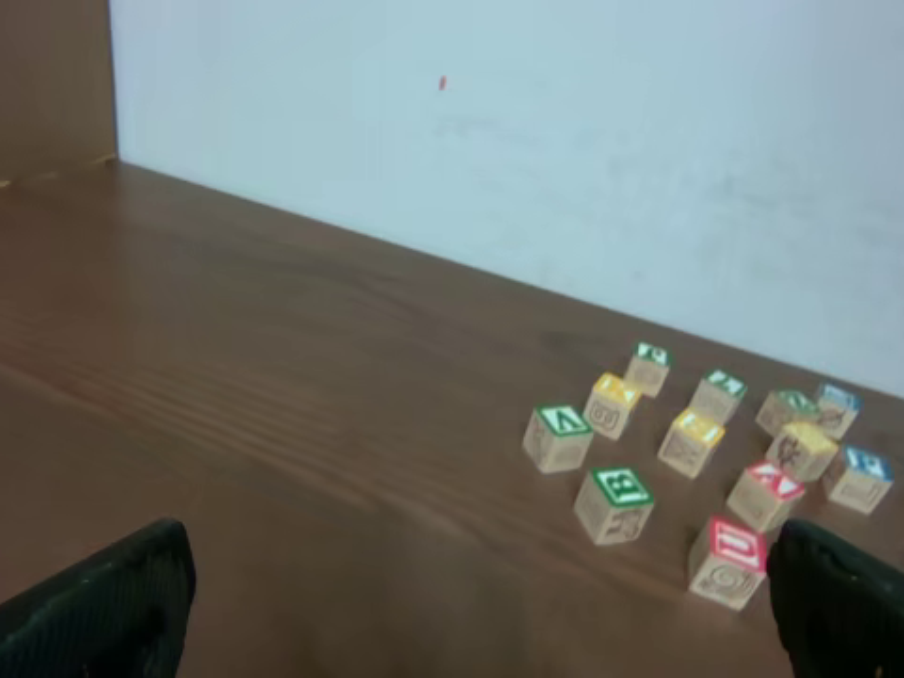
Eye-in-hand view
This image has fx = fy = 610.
Taken left-right from the claw, the block at (613, 507) is located 7 centimeters to the right.
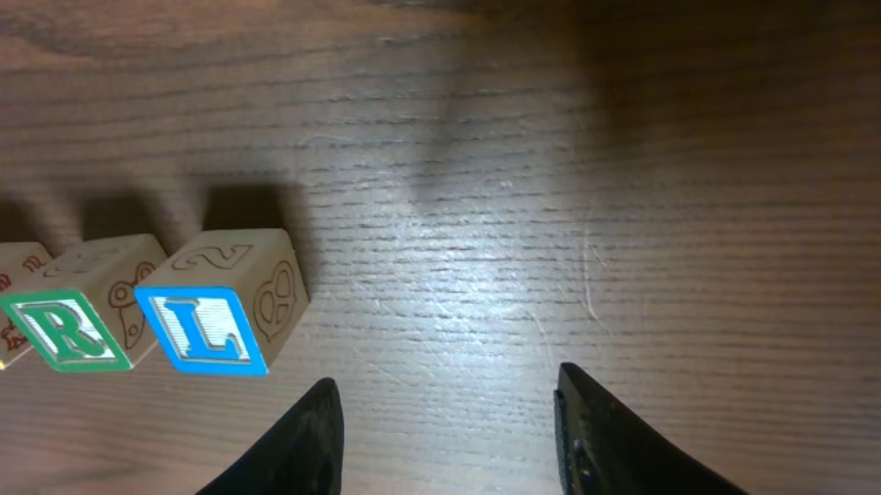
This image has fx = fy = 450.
Taken left-right from the claw, the block at (222, 297) is located 5 centimeters to the left.
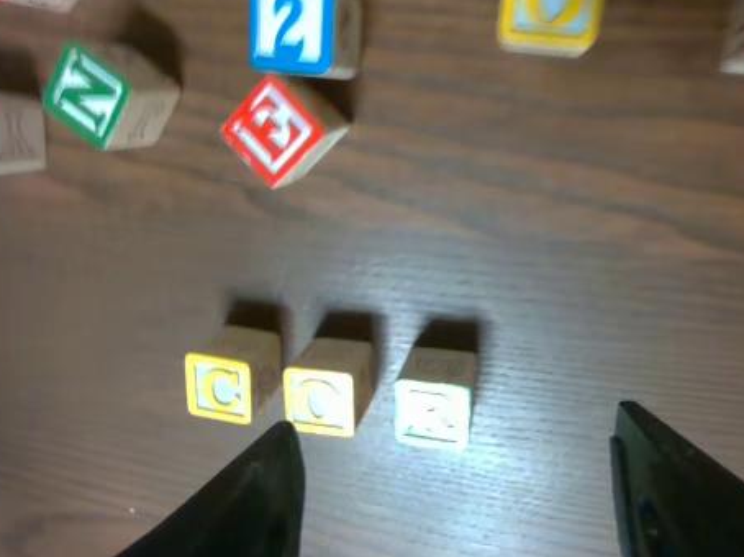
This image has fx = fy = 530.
Taken left-right from the claw, the block at (303, 2) is located 5 centimeters to the left.
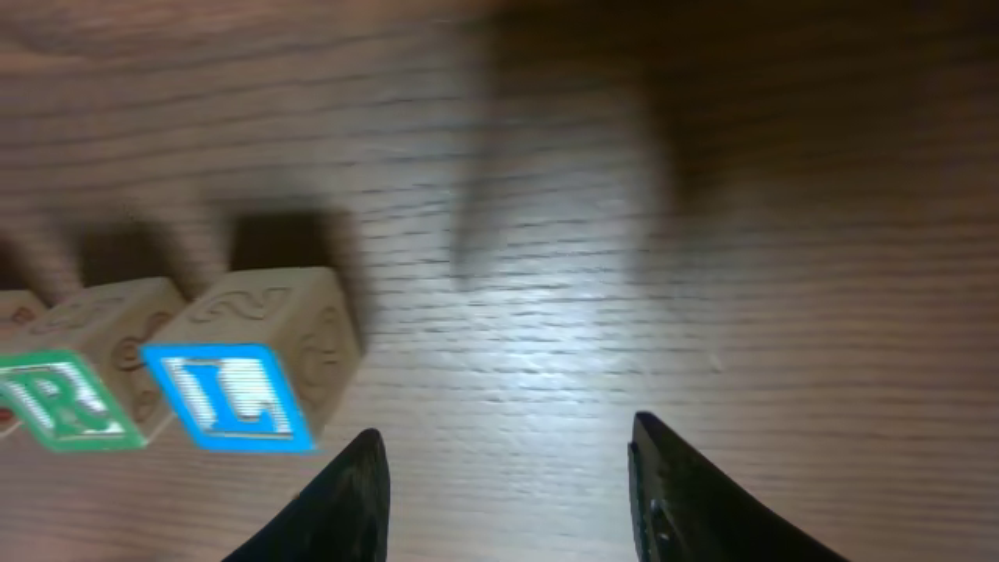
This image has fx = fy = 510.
Taken left-right from the claw, the block at (255, 356) is located 5 centimeters to the left.
